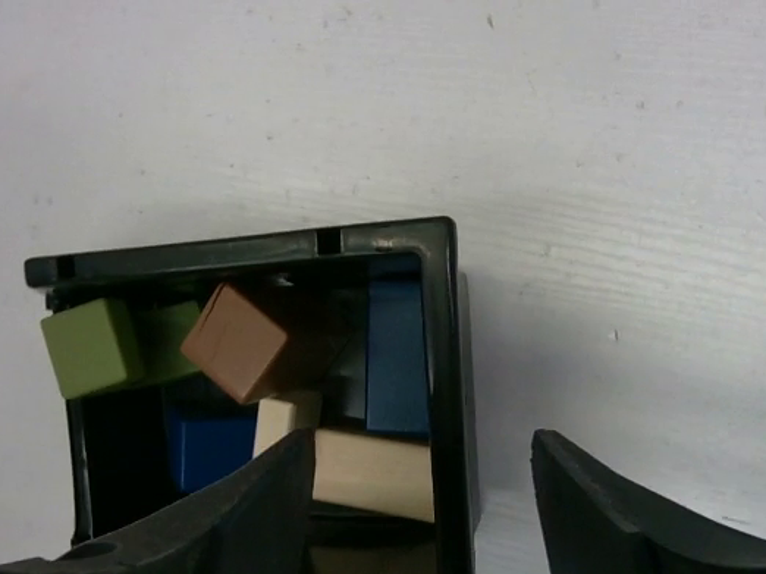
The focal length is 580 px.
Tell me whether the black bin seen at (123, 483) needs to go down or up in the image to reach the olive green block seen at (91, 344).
up

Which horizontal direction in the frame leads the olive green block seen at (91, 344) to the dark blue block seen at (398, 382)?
right

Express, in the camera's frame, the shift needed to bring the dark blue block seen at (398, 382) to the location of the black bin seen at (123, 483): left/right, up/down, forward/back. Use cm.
left 11.7 centimetres, down 4.4 centimetres and forward 3.7 centimetres

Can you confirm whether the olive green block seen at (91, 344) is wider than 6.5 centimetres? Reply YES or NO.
NO

